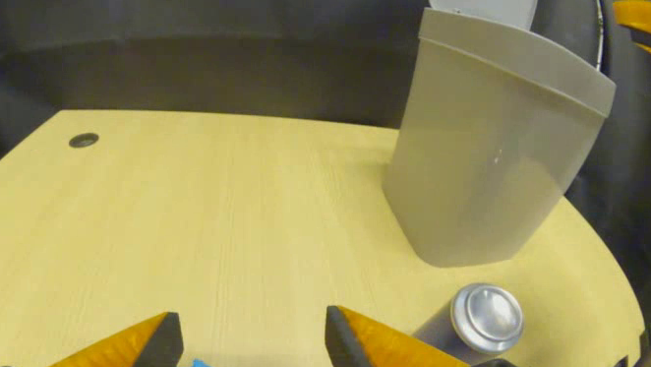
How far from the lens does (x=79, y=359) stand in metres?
0.071

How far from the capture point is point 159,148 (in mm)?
465

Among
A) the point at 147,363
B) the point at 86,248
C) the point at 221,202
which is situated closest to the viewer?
the point at 147,363

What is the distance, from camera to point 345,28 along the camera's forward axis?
0.517 meters

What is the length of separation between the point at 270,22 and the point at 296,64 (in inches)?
4.22

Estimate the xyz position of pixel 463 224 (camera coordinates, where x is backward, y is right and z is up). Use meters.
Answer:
(-0.312, 0.150, -0.048)

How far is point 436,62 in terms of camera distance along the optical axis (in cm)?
31.6

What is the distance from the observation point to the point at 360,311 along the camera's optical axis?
280 mm

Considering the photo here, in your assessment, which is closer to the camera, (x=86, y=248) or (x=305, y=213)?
(x=86, y=248)

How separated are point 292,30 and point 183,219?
1.431 ft

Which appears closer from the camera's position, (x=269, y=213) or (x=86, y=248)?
(x=86, y=248)

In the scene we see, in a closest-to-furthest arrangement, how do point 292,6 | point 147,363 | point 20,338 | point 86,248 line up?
point 147,363, point 20,338, point 86,248, point 292,6

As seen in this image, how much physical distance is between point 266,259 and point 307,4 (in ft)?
1.639

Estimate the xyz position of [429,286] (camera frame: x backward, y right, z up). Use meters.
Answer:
(-0.324, 0.121, -0.128)

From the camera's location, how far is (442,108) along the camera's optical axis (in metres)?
0.318

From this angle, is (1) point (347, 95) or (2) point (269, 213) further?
(1) point (347, 95)

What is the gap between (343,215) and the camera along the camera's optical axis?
15.92 inches

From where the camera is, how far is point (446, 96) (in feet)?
1.005

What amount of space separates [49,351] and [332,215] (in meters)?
0.359

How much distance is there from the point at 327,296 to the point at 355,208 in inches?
6.38

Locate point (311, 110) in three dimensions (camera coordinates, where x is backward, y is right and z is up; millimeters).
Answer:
(-629, -25, 168)

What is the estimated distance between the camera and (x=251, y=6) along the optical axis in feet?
1.620

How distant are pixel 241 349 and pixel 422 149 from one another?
0.302 metres
